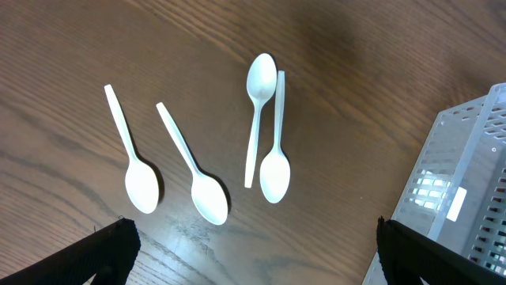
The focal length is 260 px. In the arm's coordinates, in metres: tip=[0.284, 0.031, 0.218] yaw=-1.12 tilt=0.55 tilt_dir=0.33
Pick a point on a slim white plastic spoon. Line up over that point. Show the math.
Slim white plastic spoon: at (274, 167)
Where the gripper would land: (239, 186)
Gap right in the image ≈ 0.043 m
Gap up in the image ≈ 0.025 m
Image right, in the arm's axes = (cos(yaw), sin(yaw)) = (cos(-1.12), sin(-1.12)) = (0.436, -0.900)
Image up, in the arm's axes = (-sin(yaw), cos(yaw)) = (0.900, 0.436)
Move = gap right · image right + gap up · image up = 0.043 · (0.436, -0.900) + 0.025 · (0.900, 0.436) = (0.041, -0.028) m
New position = tip + move = (0.284, 0.031) + (0.041, -0.028) = (0.325, 0.003) m
Distance to move = √(0.041² + (-0.028)²) = 0.050 m
Lined up to begin with (within 0.02 m)? 0.050 ≥ 0.02, so no
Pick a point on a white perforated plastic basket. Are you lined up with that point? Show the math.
White perforated plastic basket: at (439, 184)
Where the gripper would land: (239, 186)
Gap right in the image ≈ 0.217 m
Gap up in the image ≈ 0.008 m
Image right, in the arm's axes = (cos(yaw), sin(yaw)) = (cos(-1.12), sin(-1.12)) = (0.436, -0.900)
Image up, in the arm's axes = (-sin(yaw), cos(yaw)) = (0.900, 0.436)
Move = gap right · image right + gap up · image up = 0.217 · (0.436, -0.900) + 0.008 · (0.900, 0.436) = (0.102, -0.192) m
New position = tip + move = (0.284, 0.031) + (0.102, -0.192) = (0.386, -0.161) m
Distance to move = √(0.102² + (-0.192)²) = 0.217 m
Lined up (within 0.02 m)? 0.217 ≥ 0.02, so no
